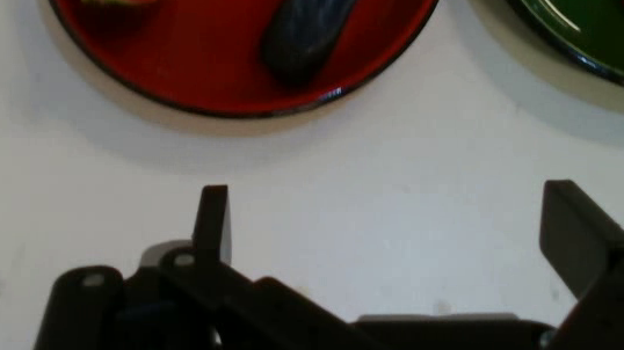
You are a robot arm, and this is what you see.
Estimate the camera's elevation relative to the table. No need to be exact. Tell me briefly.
The camera is at 0.39 metres.

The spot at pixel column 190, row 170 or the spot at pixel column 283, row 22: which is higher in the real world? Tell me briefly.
It's the spot at pixel column 283, row 22.

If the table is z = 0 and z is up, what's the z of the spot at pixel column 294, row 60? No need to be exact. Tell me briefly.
Its height is 0.03 metres.

